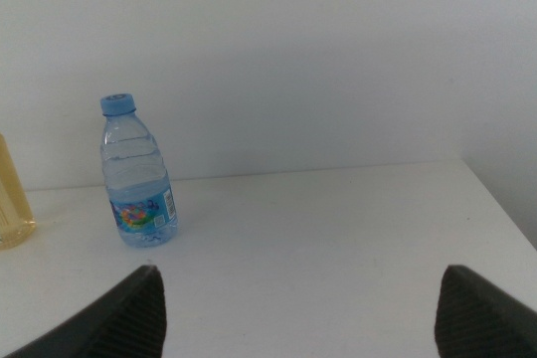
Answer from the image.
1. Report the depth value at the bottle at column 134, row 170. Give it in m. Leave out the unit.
0.475
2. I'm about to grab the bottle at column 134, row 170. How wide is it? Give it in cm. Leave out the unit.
6.3
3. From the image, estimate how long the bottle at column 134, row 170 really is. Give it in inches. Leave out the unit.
6.6
